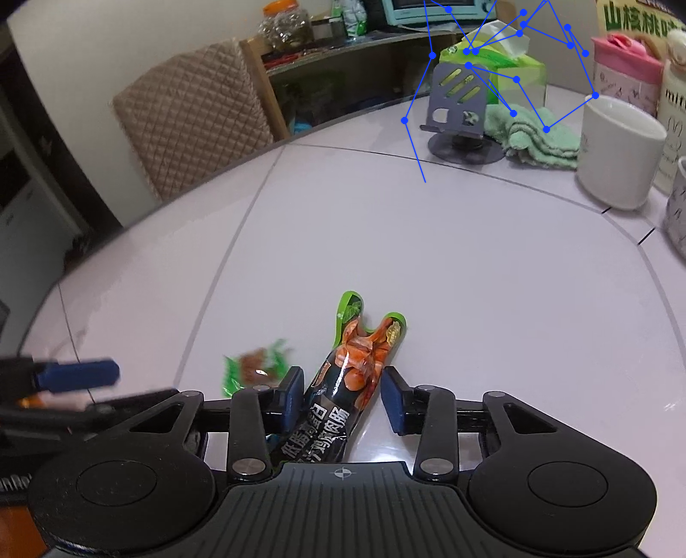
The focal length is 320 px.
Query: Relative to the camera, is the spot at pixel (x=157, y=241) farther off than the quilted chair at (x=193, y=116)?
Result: no
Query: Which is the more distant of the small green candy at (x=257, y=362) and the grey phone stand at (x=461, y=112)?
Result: grey phone stand
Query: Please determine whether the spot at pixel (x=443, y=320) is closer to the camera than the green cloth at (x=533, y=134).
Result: yes
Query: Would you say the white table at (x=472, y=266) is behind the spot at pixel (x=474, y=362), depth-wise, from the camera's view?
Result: yes
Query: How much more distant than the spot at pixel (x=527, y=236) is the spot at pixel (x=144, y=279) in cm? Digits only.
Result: 8.5
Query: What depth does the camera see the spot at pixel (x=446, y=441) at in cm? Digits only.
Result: 6.7
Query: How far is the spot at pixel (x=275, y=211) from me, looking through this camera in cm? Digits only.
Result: 30.6
